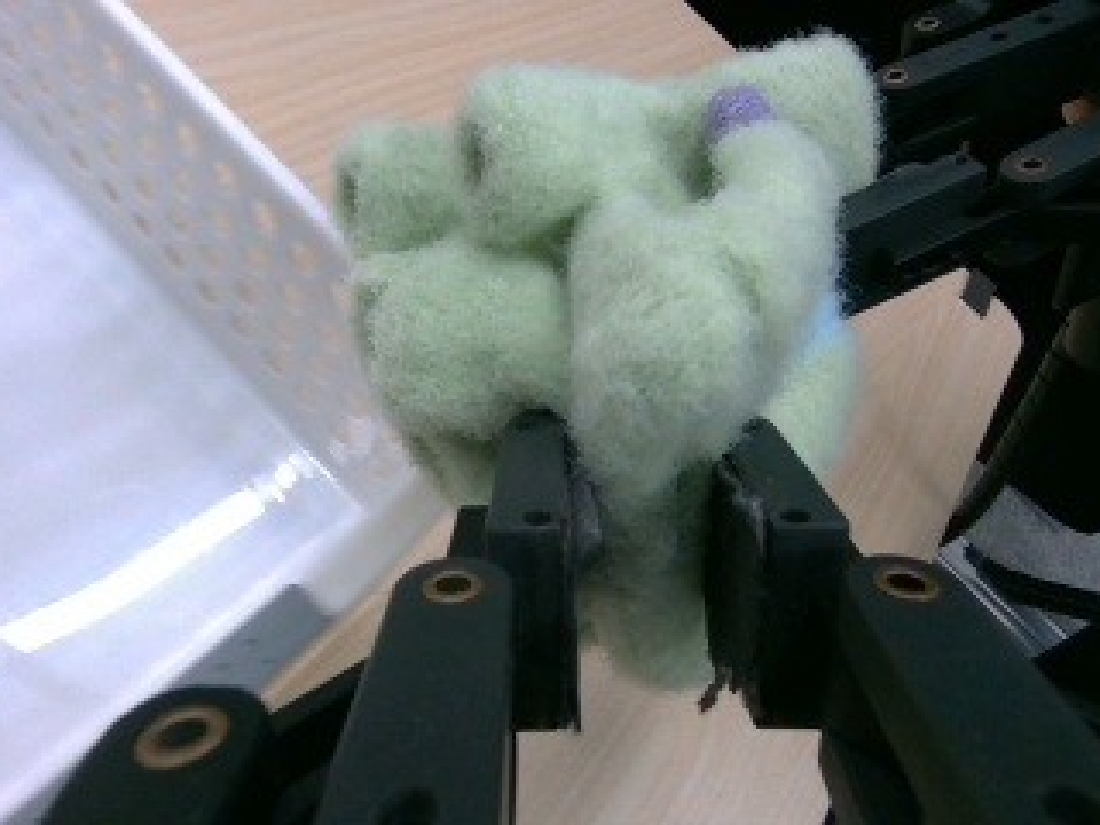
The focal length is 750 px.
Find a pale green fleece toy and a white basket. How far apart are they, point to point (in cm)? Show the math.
Pale green fleece toy: at (592, 232), depth ≈ 8.8 cm
White basket: at (125, 462), depth ≈ 21.4 cm
Offset in the image plane ≈ 13.6 cm
Depth offset = 21.4 - 8.8 = 12.6 cm
Straight-line distance = √(offset in the image plane² + depth offset²) = √(13.6² + 12.6²) = 18.5 cm
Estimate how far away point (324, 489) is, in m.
0.235
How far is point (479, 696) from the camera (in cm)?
5.5
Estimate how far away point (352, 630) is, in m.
0.217
